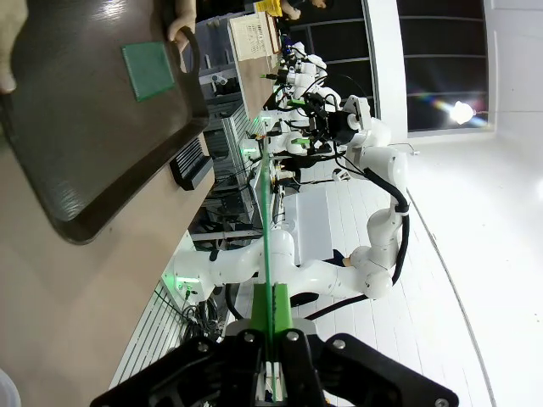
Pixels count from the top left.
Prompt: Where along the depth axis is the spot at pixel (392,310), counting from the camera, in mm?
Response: 2628 millimeters

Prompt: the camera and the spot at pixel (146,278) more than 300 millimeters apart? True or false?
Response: true

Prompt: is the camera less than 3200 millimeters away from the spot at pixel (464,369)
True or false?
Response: true

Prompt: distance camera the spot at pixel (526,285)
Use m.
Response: 2.274 meters

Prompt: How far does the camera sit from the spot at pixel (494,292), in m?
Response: 2.386 meters

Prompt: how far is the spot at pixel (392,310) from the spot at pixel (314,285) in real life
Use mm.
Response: 2101 millimeters

